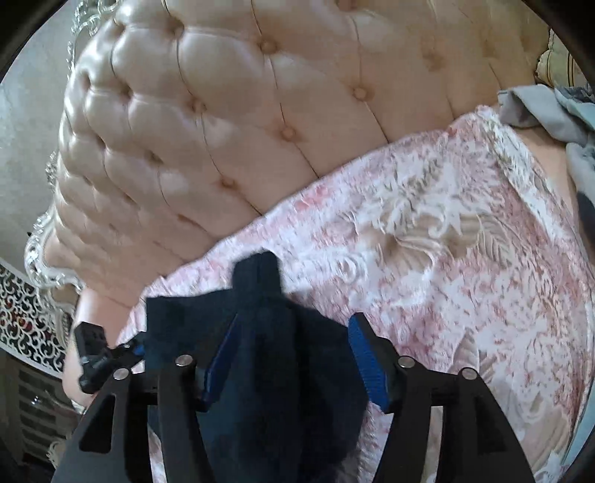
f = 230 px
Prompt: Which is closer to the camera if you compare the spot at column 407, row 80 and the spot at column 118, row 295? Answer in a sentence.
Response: From the camera's viewpoint, the closer of the spot at column 407, row 80 and the spot at column 118, row 295 is the spot at column 407, row 80.

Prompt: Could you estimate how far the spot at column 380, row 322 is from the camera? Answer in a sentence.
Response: The depth of the spot at column 380, row 322 is 162 millimetres.

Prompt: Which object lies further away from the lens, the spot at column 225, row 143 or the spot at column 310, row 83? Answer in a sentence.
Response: Comparing the spot at column 310, row 83 and the spot at column 225, row 143, the more distant object is the spot at column 225, row 143.

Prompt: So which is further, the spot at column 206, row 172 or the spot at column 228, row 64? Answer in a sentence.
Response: Of the two, the spot at column 206, row 172 and the spot at column 228, row 64, the farther is the spot at column 206, row 172.

